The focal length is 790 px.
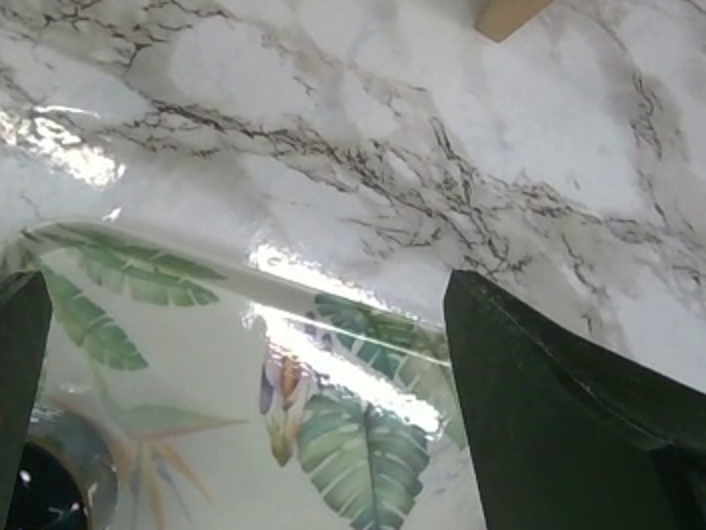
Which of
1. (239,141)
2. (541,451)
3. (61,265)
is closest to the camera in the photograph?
(541,451)

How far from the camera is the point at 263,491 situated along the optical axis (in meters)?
0.33

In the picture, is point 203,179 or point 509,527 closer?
point 509,527

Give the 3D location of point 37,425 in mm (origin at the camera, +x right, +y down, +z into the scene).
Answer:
(-113, 57, 277)

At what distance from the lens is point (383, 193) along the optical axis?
0.36 metres

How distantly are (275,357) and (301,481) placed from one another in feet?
0.17

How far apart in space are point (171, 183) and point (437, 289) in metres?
0.13

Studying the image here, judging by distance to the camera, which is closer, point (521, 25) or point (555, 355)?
point (555, 355)

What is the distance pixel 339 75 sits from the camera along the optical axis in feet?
1.16

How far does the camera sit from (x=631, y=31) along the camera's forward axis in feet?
1.26

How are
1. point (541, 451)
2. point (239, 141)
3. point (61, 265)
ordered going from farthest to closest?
point (239, 141) > point (61, 265) > point (541, 451)

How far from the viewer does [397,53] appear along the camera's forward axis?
360 mm

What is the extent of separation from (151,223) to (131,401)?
0.07 metres

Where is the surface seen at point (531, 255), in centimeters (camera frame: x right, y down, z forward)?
(8.0, -0.5, 36.9)

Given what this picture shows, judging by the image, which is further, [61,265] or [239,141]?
[239,141]

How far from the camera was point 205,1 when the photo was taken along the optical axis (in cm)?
34.2

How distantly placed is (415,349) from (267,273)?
72 millimetres

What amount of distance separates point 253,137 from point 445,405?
144mm

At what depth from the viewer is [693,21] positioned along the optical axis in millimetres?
391

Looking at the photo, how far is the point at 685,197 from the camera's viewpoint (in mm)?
386

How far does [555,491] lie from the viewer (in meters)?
0.10

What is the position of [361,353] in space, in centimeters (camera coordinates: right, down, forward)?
(0.3, 3.7, 34.5)
